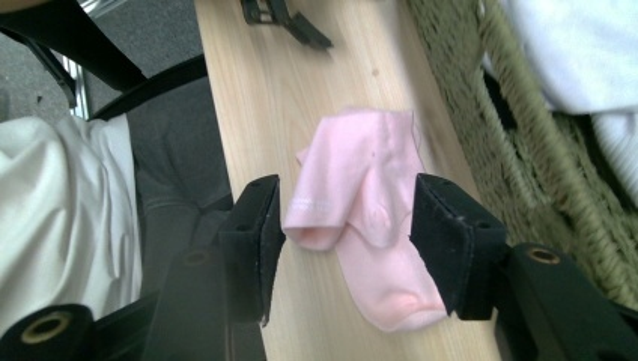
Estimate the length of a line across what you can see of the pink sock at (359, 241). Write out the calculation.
Real span: about 16.6 cm
Edge pixels: (340, 114), (373, 324)
Span in pixels = sqrt((373 - 340)^2 + (324 - 114)^2) = 213 px
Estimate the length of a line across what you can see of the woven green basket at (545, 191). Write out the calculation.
Real span: about 8.1 cm
Edge pixels: (476, 182), (577, 122)
Span in pixels = sqrt((577 - 476)^2 + (182 - 122)^2) = 117 px
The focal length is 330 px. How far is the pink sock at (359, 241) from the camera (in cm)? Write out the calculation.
Depth = focal length * real span / span in pixels = 330 * 16.6 / 213 = 25.7 cm
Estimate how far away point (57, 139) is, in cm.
36.2
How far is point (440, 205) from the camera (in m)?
0.08
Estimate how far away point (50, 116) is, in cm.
130.3
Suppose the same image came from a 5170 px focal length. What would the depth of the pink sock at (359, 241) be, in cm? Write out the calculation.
Depth = focal length * real span / span in pixels = 5170 * 16.6 / 213 = 402.9 cm
